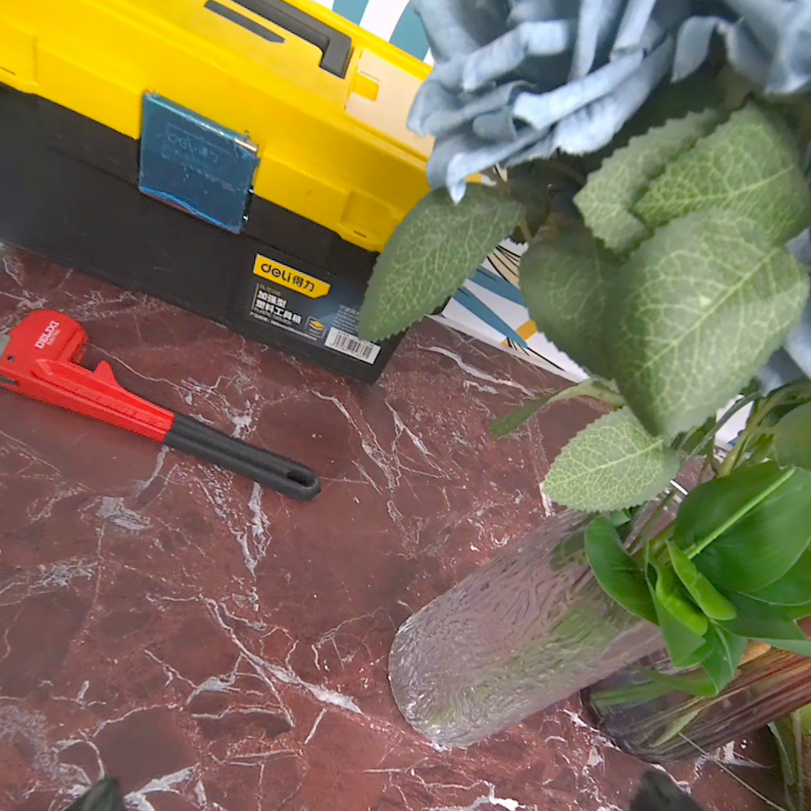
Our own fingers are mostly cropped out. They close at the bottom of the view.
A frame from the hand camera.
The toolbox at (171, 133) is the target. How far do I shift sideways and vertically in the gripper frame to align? It's 12.0 centimeters left and 10.6 centimeters up.
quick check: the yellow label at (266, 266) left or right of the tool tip Left, that's it.
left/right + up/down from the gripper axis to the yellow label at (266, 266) It's 8.1 centimeters left and 3.2 centimeters up.
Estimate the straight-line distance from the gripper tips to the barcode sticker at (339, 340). roughly 38.5 centimeters
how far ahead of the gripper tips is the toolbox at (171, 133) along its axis 31.0 centimeters.
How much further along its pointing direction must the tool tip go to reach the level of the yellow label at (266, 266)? 35.9 centimeters.
